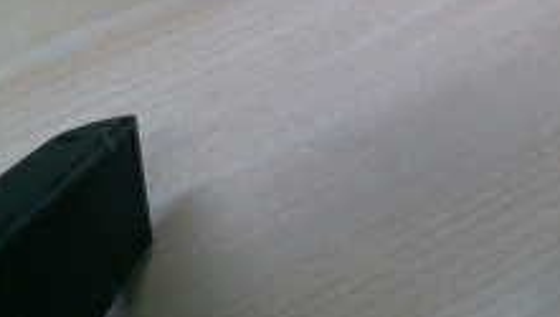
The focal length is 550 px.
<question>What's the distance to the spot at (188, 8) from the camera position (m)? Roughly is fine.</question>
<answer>Maybe 0.12 m.</answer>
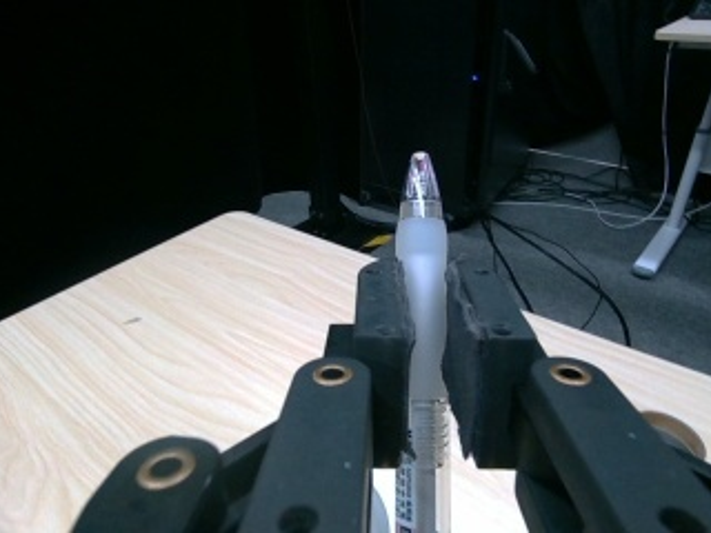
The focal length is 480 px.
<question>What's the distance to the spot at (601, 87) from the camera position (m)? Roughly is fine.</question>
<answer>Maybe 1.93 m.</answer>
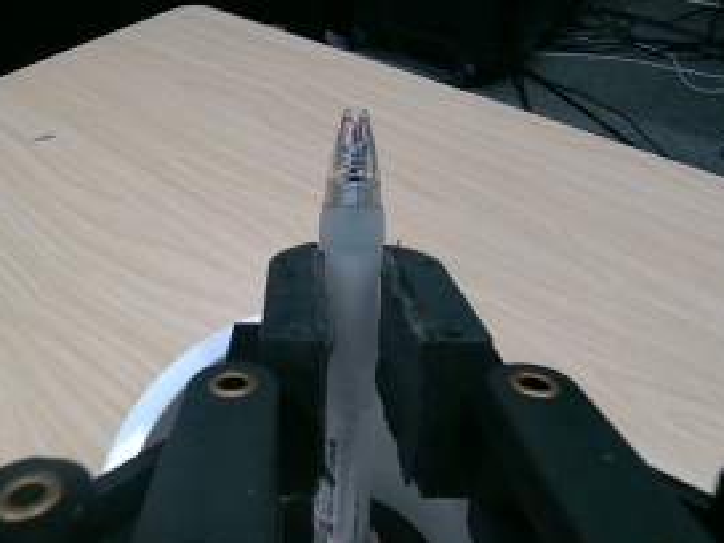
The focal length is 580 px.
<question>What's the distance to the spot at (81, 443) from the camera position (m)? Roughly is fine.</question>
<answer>Maybe 0.21 m.</answer>
